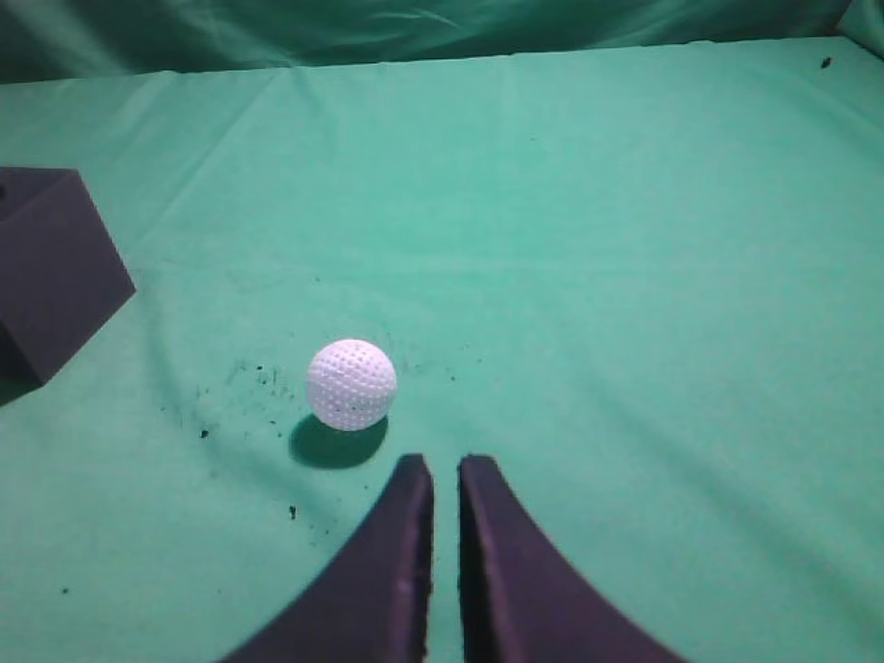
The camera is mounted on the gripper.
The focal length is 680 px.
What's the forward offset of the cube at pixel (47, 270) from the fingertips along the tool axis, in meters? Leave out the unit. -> 0.223
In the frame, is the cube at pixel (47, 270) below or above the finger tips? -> Above.
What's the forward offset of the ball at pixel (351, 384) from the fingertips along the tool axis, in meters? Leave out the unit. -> 0.138
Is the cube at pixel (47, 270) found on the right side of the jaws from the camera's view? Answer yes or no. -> No.
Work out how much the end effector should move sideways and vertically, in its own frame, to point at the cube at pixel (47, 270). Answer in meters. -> left: 0.190, then down: 0.051
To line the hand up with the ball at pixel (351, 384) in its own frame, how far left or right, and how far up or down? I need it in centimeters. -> left: 3.3, then down: 6.9
